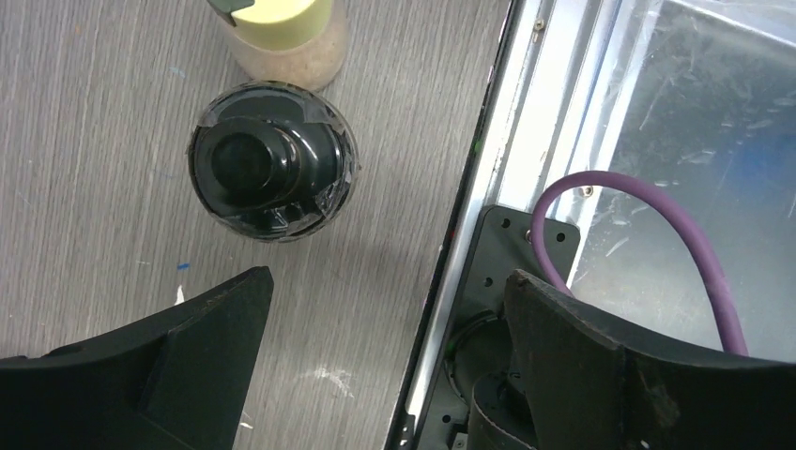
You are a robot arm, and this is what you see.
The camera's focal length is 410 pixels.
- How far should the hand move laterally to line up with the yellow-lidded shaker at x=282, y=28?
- Estimate: 3.6 centimetres left.
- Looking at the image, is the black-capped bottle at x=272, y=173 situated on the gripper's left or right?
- The answer is left.
